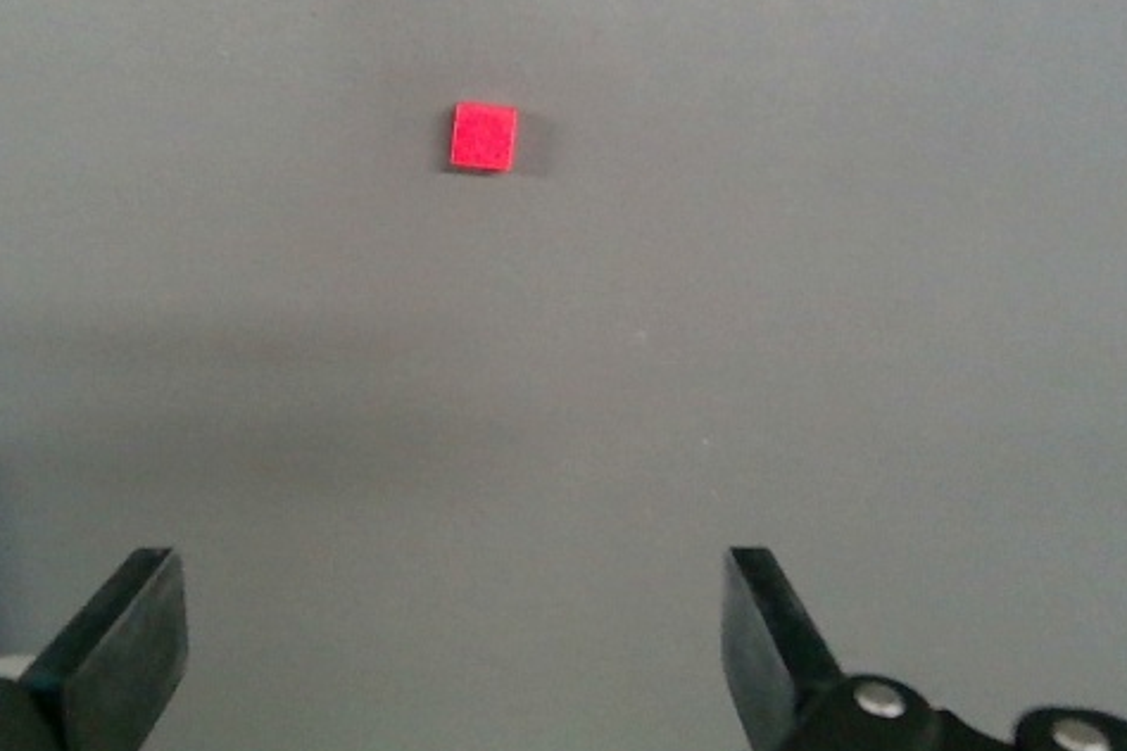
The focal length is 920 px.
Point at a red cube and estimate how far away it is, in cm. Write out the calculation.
Location: (481, 124)
Endpoints: (480, 170), (487, 104)
Span in the image = sqrt((487 - 480)**2 + (170 - 104)**2) = 66 px
Real span ~ 4.0 cm
Depth = focal length * real span / span in the image = 920 * 4.0 / 66 = 55.8 cm
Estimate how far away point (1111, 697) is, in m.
0.644
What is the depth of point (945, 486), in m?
0.617
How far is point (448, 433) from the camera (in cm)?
61.4
